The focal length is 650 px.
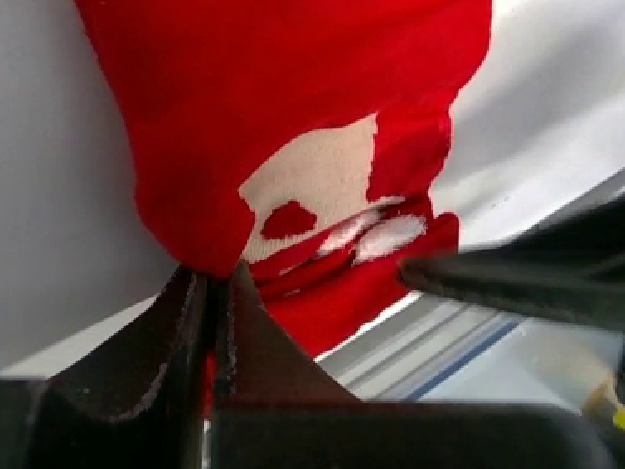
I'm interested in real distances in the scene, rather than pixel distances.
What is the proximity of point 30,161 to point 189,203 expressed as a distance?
0.104ft

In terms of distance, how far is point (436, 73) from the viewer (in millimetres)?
145

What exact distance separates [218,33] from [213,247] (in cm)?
4.5

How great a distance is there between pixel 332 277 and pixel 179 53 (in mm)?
82

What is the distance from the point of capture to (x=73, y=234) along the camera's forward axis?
0.122 m

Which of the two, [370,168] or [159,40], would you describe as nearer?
[159,40]

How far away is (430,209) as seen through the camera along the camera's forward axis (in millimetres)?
182

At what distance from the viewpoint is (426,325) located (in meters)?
0.281

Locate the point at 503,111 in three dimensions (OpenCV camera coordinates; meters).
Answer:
(0.059, -0.038, 0.207)

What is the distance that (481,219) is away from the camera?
0.828 ft

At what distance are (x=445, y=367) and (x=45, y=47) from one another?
0.280 metres

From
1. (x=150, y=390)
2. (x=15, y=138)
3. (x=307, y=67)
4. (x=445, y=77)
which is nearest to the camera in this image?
(x=150, y=390)

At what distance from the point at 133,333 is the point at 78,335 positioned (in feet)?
0.180

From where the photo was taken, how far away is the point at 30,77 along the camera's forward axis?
0.095 metres

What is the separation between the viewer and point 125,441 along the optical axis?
4.4 centimetres

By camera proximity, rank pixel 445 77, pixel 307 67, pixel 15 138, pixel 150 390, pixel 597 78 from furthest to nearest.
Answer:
pixel 597 78 > pixel 445 77 > pixel 307 67 > pixel 15 138 > pixel 150 390

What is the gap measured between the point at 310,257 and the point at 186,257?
39mm

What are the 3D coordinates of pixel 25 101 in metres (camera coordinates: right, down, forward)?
(-0.045, -0.021, 0.097)

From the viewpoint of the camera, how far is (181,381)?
0.267 feet

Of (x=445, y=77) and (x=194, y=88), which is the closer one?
(x=194, y=88)

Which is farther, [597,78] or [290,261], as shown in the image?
[597,78]

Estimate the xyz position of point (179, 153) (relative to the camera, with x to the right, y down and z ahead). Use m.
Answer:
(-0.024, -0.015, 0.117)

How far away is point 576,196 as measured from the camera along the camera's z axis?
1.013 feet
